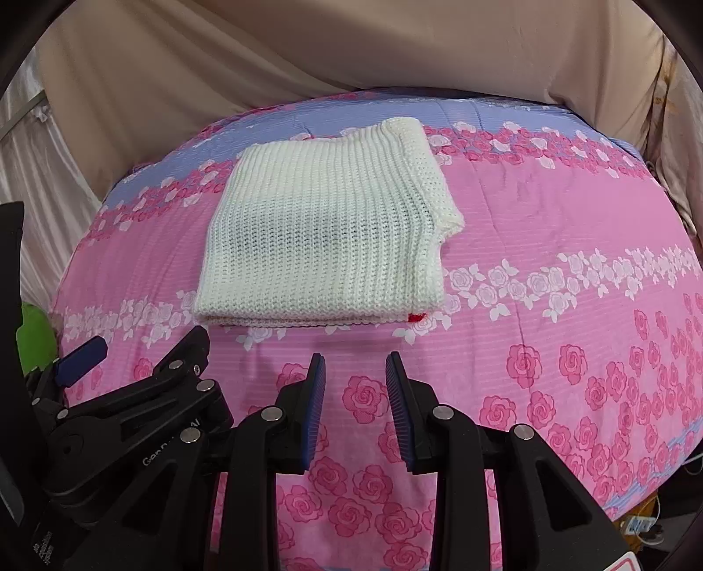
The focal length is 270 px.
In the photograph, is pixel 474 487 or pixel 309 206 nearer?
pixel 474 487

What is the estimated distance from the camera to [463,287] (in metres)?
0.254

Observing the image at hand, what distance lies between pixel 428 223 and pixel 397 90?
1.573ft

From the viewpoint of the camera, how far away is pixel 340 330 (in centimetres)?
25.0

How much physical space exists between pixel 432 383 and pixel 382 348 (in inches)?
2.12

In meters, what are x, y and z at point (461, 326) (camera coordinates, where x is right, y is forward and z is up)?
(0.102, 0.238, -0.029)

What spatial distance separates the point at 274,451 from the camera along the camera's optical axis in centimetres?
6.9

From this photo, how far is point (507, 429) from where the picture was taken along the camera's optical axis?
186mm

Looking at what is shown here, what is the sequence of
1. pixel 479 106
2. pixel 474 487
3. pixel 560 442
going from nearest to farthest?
1. pixel 474 487
2. pixel 560 442
3. pixel 479 106

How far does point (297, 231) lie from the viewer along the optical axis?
241 millimetres

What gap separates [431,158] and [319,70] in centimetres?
42.1

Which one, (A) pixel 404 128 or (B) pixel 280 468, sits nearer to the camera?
(B) pixel 280 468

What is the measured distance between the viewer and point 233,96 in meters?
0.504

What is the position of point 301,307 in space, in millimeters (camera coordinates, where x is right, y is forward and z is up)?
(-42, 226, -11)

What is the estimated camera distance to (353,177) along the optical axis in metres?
0.256

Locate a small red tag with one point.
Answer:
(416,316)

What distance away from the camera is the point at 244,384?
9.47 inches

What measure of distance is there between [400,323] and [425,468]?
0.593ft
